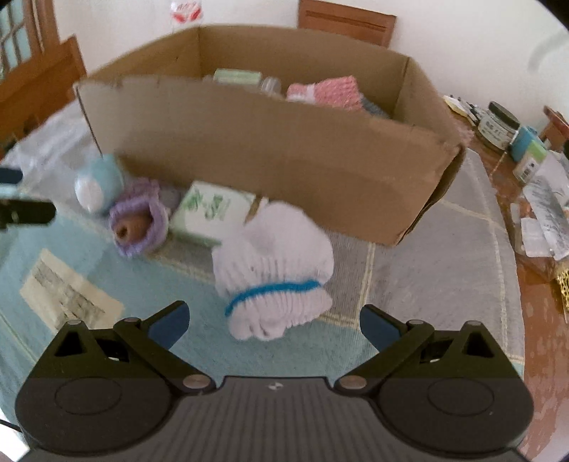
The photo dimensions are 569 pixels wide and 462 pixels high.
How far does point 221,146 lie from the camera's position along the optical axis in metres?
0.163

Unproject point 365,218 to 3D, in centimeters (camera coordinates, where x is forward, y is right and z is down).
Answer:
(17.8, 6.3, -1.7)

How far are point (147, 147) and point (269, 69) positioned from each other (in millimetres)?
212

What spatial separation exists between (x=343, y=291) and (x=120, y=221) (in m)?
0.164

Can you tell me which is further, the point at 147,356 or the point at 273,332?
the point at 273,332

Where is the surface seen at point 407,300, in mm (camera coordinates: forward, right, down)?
(173, 96, 41)

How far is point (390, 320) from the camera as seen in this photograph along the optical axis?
10.1cm

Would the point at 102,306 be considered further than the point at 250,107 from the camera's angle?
Yes

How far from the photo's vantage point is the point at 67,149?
0.823 feet

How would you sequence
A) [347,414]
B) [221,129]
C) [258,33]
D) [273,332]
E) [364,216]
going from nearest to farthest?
[347,414]
[273,332]
[221,129]
[364,216]
[258,33]

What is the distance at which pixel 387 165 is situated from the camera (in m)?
0.136

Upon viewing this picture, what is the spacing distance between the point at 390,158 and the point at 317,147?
0.136ft

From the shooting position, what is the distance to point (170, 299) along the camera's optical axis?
166 mm

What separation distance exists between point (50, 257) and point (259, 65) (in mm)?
330

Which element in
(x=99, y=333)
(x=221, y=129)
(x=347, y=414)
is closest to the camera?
(x=347, y=414)

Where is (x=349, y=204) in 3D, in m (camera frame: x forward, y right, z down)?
(0.172, 0.050, -0.026)

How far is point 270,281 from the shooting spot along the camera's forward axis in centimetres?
12.1

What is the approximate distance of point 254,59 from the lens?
28.8cm

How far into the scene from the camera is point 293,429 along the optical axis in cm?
4.1

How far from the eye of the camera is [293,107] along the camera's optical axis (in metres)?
0.125

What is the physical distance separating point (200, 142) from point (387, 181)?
0.122 meters

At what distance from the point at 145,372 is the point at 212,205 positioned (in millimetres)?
146

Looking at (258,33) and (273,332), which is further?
(258,33)
